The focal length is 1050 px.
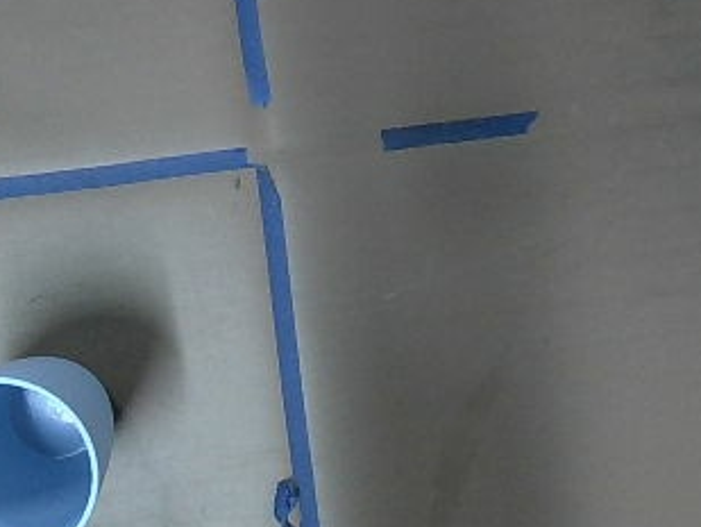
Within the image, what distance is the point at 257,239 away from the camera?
504 mm

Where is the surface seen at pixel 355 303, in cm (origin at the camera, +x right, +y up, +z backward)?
(0.2, -1.9, -51.0)

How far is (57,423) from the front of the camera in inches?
19.99

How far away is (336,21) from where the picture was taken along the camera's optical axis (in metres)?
0.49

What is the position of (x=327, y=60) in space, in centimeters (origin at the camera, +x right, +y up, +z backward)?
(-1.1, 9.5, -49.5)

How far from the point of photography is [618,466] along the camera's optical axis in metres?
0.53

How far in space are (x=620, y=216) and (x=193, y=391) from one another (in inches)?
8.74

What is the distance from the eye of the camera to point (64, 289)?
0.50 m

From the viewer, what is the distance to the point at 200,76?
0.49m

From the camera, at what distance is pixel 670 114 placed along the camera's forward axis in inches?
19.95

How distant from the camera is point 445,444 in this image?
0.52 m

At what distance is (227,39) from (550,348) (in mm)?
214

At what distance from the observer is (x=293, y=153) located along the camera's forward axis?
50.0 cm

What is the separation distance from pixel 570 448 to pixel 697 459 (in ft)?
0.21

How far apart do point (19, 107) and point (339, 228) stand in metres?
0.16

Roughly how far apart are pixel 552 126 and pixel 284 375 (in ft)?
0.57

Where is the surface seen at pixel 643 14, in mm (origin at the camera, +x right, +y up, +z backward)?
(135, 115, -501)

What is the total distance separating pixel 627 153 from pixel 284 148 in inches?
6.36
